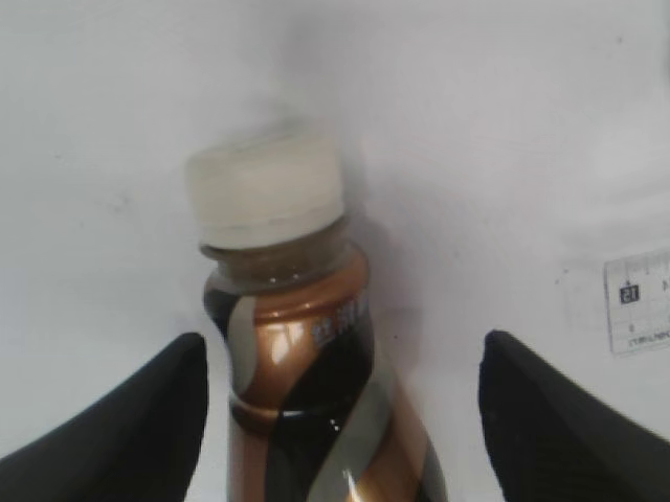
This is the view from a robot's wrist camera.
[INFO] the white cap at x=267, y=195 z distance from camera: 0.10 m
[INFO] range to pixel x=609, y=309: 0.15 m
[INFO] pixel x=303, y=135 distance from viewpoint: 0.13 m
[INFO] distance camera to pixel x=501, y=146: 0.13 m
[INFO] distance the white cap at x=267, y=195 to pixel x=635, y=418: 0.14 m
